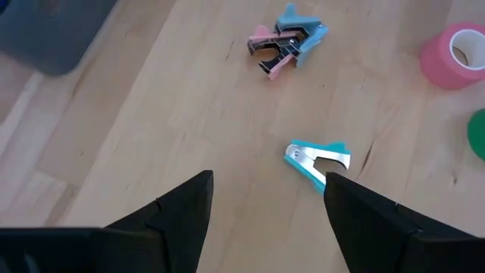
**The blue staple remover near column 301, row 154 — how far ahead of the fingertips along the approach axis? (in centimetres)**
10.5 centimetres ahead.

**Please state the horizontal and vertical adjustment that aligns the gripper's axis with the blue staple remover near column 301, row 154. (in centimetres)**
Move 4.0 centimetres right and 3.2 centimetres down.

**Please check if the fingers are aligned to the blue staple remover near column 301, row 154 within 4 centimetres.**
no

